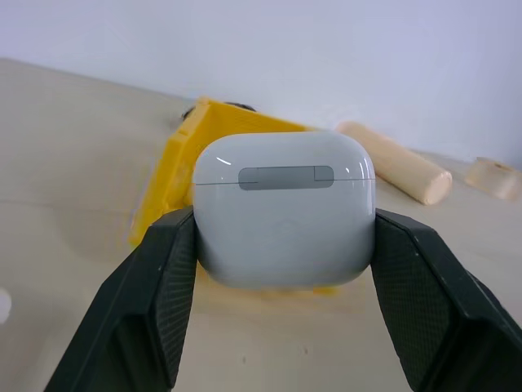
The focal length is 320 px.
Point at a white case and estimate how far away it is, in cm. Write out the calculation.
Pixel: (285, 209)
Opposite edges: (194, 211), (374, 208)
Span in the image = √((374 - 194)² + (211 - 208)²) = 180 px
True span ≈ 5.0 cm
Depth = focal length · true span / span in the image = 320 · 5.0 / 180 = 8.9 cm
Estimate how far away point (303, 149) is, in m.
0.087
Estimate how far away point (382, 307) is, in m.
0.086
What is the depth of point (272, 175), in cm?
8.8
